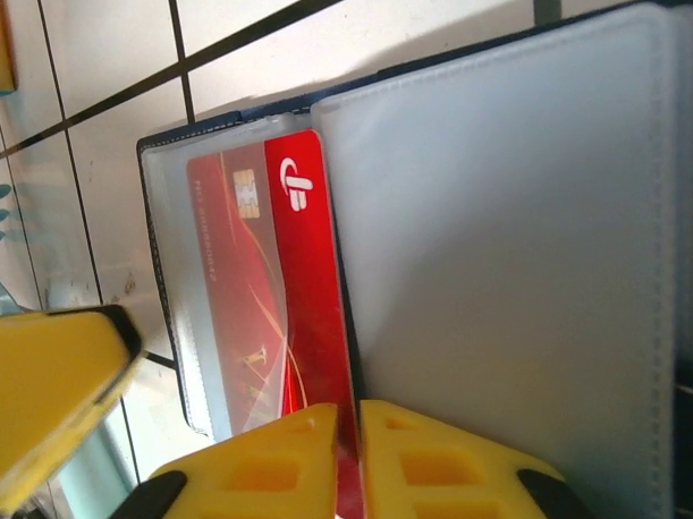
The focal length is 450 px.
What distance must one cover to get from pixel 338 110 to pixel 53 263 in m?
0.228

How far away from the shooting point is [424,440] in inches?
2.84

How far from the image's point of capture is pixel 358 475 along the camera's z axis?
0.292 ft

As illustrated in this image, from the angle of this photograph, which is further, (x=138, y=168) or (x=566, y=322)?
(x=138, y=168)

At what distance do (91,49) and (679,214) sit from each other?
18.7 cm

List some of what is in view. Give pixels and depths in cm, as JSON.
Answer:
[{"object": "card holder", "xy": [512, 244], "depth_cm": 6.2}]

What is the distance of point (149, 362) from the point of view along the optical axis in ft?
0.606

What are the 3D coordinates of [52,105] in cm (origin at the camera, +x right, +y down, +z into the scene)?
(-13.2, -6.9, 19.7)

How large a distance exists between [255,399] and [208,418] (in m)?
0.036

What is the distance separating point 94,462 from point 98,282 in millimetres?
100

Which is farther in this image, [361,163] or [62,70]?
[62,70]

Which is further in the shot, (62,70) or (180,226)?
(62,70)

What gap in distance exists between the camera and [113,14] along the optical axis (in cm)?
14.7

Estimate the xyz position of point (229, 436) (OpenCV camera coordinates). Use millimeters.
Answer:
(-34, 51, 128)

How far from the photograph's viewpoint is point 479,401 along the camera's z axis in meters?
0.072

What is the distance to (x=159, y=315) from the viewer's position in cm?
16.9

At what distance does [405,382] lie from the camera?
0.082 metres

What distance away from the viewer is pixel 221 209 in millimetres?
106
